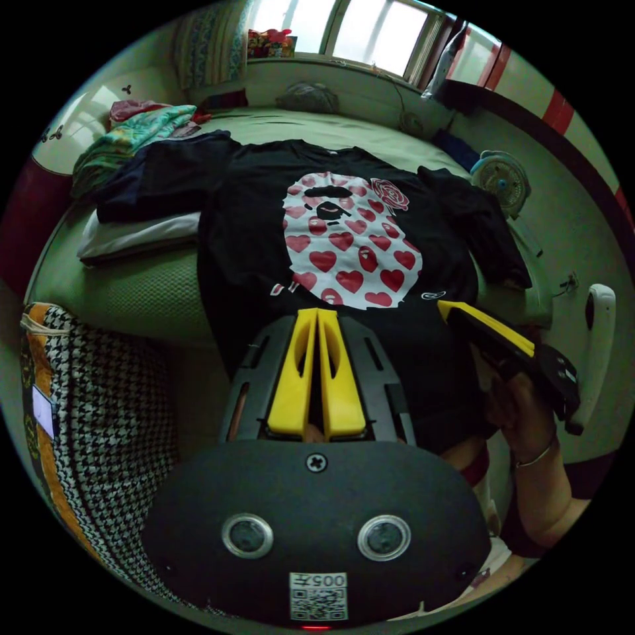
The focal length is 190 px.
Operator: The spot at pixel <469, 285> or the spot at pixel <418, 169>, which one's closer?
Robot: The spot at pixel <469, 285>.
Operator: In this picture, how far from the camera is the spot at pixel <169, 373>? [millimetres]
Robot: About 512 mm.
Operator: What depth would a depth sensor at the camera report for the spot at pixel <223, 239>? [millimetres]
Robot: About 236 mm.
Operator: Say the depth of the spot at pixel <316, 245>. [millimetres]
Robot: About 266 mm.
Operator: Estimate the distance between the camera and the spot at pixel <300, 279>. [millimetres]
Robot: About 246 mm.
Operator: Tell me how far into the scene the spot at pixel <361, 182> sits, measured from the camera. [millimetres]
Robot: About 331 mm.
